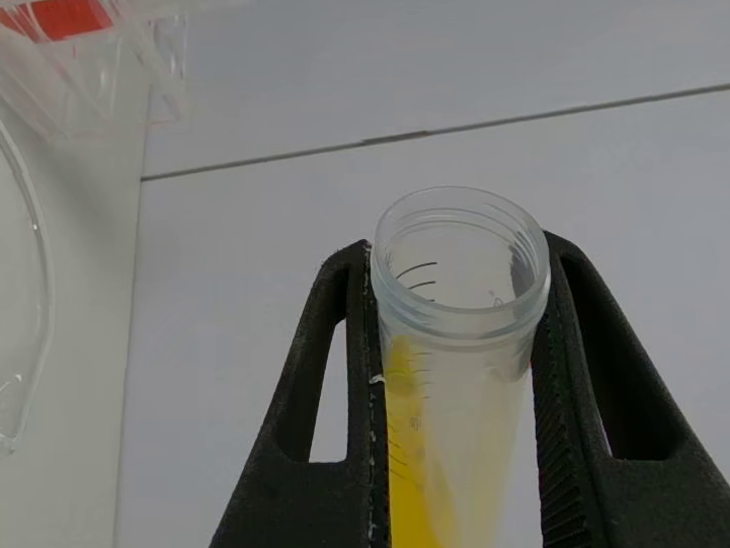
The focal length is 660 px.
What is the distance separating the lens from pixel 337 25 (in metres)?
0.470

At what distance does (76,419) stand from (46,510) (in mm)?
47

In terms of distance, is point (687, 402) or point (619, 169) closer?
point (687, 402)

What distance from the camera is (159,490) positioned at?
1.167 ft

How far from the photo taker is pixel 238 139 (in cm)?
44.7

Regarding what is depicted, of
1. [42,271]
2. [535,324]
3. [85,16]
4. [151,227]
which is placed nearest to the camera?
[535,324]

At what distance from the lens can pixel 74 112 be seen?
1.097 ft

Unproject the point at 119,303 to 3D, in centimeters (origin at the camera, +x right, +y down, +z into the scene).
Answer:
(-14.3, 1.7, 39.3)

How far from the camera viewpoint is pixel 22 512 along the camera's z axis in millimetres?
280

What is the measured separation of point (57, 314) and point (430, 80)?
0.266 m

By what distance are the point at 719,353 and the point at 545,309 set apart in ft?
0.889

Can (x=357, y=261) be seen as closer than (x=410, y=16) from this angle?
Yes

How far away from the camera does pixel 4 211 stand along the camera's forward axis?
30.0 cm

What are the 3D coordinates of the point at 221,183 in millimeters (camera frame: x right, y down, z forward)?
(-93, -58, 434)

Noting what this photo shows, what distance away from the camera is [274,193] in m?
0.423

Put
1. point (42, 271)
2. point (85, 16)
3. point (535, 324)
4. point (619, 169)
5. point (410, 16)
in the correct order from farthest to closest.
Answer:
1. point (410, 16)
2. point (619, 169)
3. point (42, 271)
4. point (85, 16)
5. point (535, 324)

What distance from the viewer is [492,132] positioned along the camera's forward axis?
0.412m

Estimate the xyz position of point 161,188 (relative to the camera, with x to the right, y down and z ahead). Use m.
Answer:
(-0.133, -0.056, 0.440)

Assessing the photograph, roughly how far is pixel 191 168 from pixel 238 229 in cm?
6.1

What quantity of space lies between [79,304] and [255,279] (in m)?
0.098

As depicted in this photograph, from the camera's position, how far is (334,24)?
47.1 cm

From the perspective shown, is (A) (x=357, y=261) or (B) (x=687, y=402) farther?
(B) (x=687, y=402)

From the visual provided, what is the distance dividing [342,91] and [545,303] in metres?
0.364
